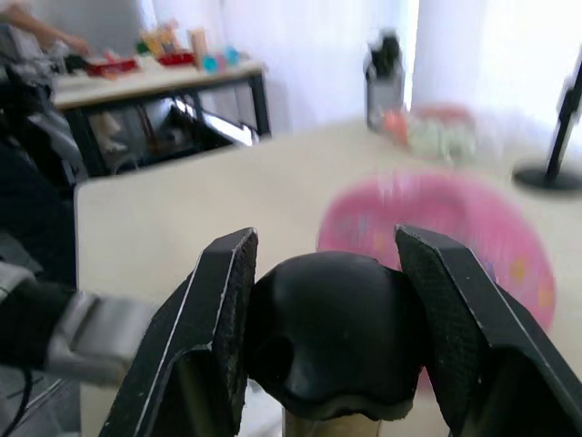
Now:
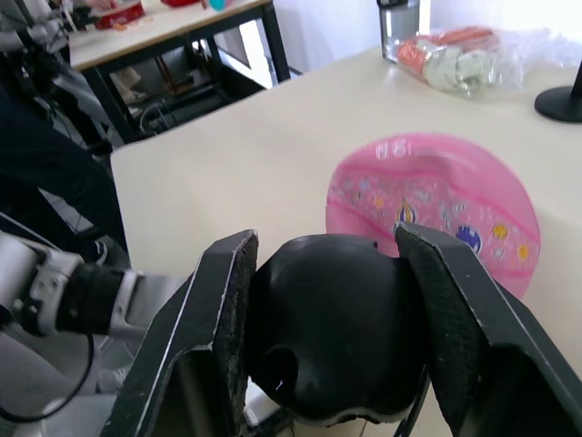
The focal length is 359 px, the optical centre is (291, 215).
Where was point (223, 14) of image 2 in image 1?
[215, 78]
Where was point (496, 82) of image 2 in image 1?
[476, 154]
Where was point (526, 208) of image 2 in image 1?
[540, 252]
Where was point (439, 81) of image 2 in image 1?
[423, 150]
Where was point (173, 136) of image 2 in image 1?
[151, 175]
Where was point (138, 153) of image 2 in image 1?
[111, 188]
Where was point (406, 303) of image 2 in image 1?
on the gripper
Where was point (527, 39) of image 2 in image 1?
[503, 120]
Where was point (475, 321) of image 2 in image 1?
on the gripper
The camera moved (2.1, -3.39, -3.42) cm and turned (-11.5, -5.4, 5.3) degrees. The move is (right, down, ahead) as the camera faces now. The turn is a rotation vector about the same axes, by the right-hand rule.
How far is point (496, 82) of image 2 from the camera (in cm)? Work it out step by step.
Same point in image 1: (476, 154)
Lens distortion: small
With the camera's turn undone = (476, 154) rotated by (11.5, 5.4, -5.3) degrees = (524, 49)
Disparity in y = 49 - 82 = -33 px
Pixels from centre = 49 - 215 = -166 px
Depth = (focal length × move down - pixels from centre × move ahead) / disparity = (359 × (-3.39) - (-166) × (-3.42)) / (-33) = (-1217.01 - 567.72) / (-33) = -1784.73 / (-33) = 54.1 cm
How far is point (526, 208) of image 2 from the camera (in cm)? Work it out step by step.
Same point in image 1: (540, 252)
Lens distortion: small
With the camera's turn undone = (540, 252) rotated by (11.5, 5.4, -5.3) degrees = (595, 153)
Disparity in x = 595 - 526 = 69 px
Pixels from centre = 595 - 291 = 304 px
Depth = (focal length × move right - pixels from centre × move ahead) / disparity = (359 × 2.1 - 304 × (-3.42)) / 69 = (753.9 - (-1039.68)) / 69 = 1793.58 / 69 = 26.0 cm
